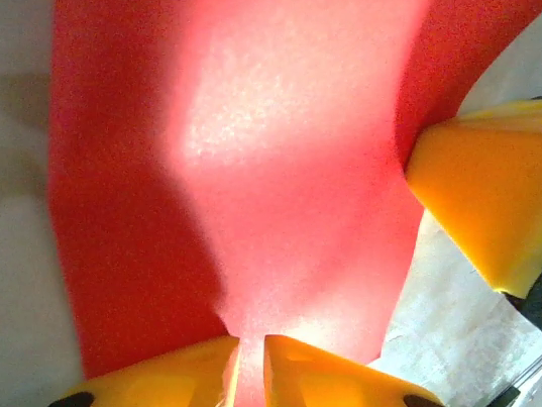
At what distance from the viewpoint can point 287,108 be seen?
0.069 metres

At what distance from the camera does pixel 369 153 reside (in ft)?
0.294

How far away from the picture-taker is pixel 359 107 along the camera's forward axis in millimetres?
81

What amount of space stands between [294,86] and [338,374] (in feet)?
0.167

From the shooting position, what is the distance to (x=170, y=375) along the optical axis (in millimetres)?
69

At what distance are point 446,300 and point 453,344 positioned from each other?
0.058 metres

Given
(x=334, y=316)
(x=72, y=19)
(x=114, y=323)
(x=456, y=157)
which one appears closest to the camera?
(x=72, y=19)

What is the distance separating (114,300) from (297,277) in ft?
0.144

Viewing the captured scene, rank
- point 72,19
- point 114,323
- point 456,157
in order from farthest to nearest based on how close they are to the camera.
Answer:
1. point 456,157
2. point 114,323
3. point 72,19

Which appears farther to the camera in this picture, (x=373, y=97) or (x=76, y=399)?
(x=373, y=97)

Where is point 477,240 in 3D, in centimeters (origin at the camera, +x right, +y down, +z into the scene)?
(4.3, 0.8, 8.4)

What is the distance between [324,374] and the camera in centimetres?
7.1

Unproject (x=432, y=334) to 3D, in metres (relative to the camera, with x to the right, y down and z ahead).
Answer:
(0.072, 0.058, 0.180)

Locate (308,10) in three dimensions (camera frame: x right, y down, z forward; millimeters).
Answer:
(6, -30, 62)

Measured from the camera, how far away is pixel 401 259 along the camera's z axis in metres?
0.123

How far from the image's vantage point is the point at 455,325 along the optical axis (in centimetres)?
19.7

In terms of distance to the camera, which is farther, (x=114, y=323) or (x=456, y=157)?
(x=456, y=157)

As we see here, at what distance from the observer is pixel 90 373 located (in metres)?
0.068

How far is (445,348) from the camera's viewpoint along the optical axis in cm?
20.7

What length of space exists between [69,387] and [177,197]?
3.9 centimetres

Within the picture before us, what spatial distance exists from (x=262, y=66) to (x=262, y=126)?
1.0cm

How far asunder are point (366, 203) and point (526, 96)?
7.1cm

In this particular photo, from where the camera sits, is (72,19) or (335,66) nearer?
(72,19)
